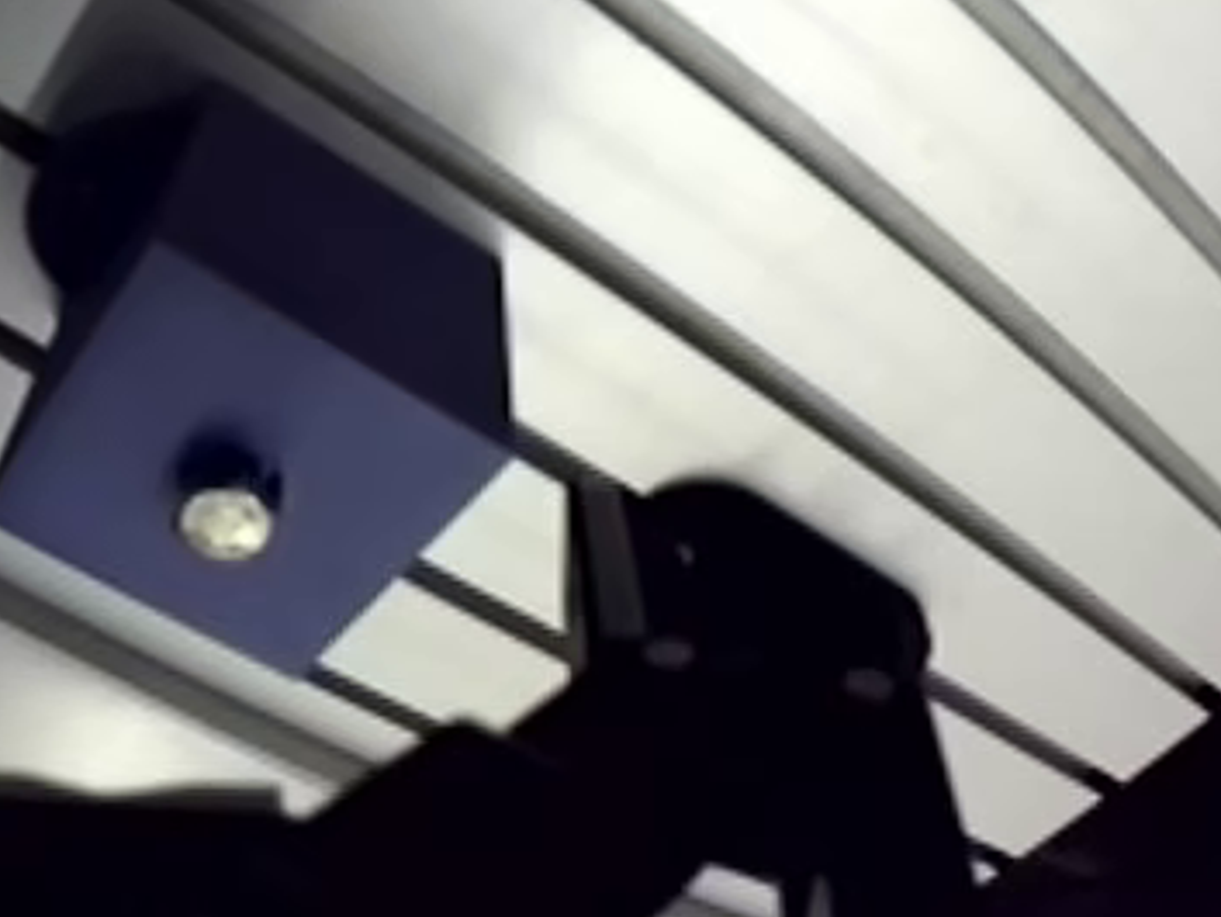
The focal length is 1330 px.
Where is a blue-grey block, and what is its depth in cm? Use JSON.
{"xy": [281, 323], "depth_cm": 22.0}
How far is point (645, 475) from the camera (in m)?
0.327
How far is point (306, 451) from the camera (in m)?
0.234
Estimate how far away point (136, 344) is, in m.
0.221
